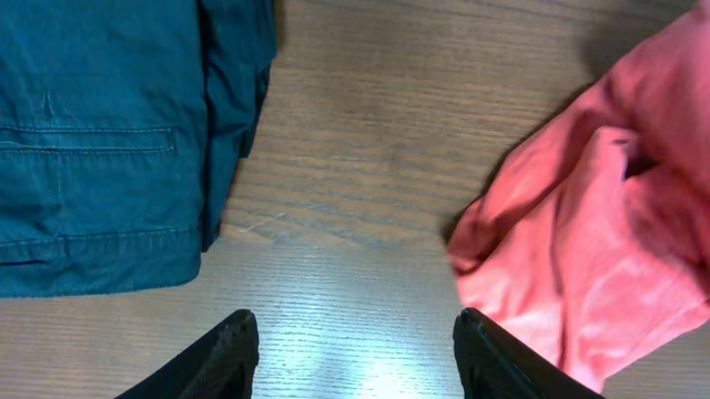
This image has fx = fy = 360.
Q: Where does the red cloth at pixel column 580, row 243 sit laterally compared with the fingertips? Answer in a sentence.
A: The side offset from the fingertips to the red cloth at pixel column 580, row 243 works out to 152 millimetres right.
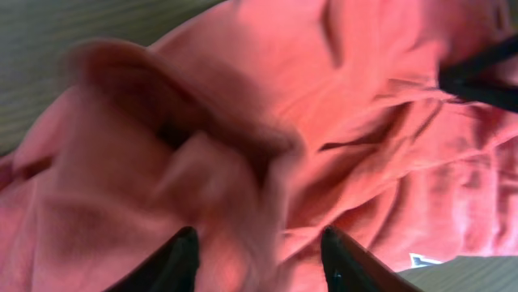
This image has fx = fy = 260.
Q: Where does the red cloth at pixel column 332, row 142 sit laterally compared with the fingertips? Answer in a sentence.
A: The side offset from the fingertips to the red cloth at pixel column 332, row 142 works out to 54 millimetres right.
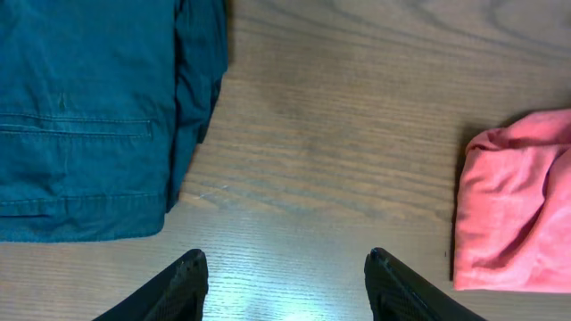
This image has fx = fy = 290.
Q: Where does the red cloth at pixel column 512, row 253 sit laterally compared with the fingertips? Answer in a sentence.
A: The side offset from the fingertips to the red cloth at pixel column 512, row 253 works out to 242 millimetres right.
